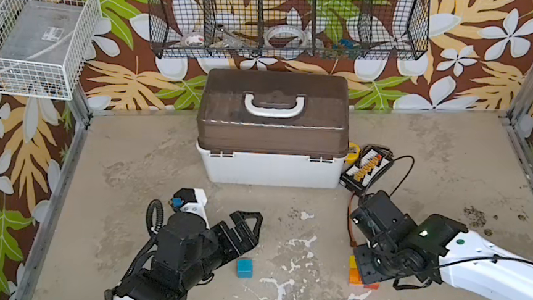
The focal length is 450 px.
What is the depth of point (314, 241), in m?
0.989
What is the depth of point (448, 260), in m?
0.562
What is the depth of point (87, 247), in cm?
98.0
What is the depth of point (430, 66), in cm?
116.1
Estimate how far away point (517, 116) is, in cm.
124.2
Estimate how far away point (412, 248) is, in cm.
59.8
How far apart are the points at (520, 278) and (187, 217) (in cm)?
44.0
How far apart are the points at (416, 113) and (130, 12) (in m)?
0.784
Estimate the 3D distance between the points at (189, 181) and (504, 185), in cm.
76.4
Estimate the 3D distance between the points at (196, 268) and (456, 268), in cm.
37.1
